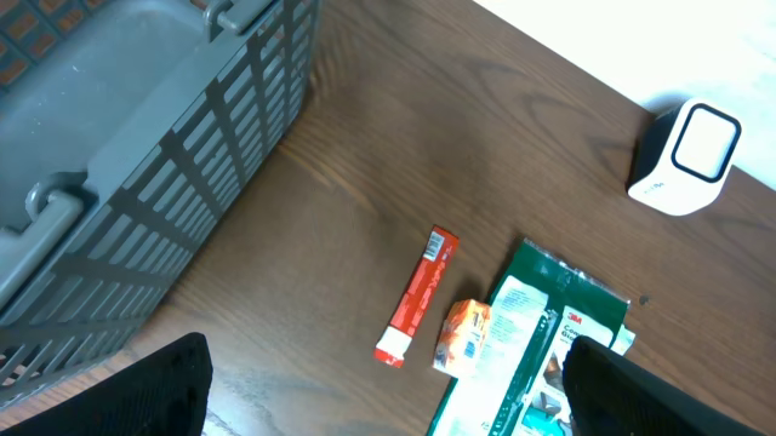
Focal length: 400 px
(1) Is the grey slatted plastic basket at [133, 155] rightward of where the gripper currently is? Answer yes or no.
Solution: No
(2) The grey slatted plastic basket at [133, 155] — how far ahead of the fingertips along the approach axis? (in cm)
Solution: 10.7 cm
